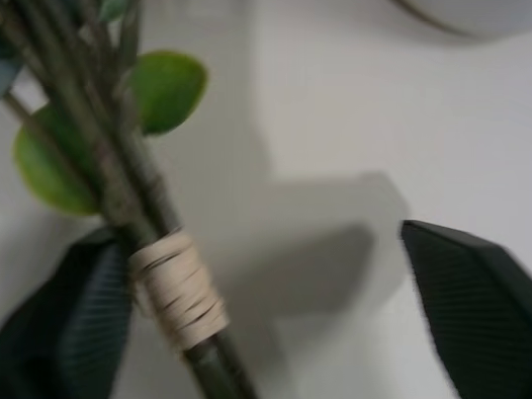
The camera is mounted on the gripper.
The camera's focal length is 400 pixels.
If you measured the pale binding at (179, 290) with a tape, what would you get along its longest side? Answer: 2.3 centimeters
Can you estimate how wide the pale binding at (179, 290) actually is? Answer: 1.5 centimeters
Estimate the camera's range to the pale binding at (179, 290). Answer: 8.3 centimeters
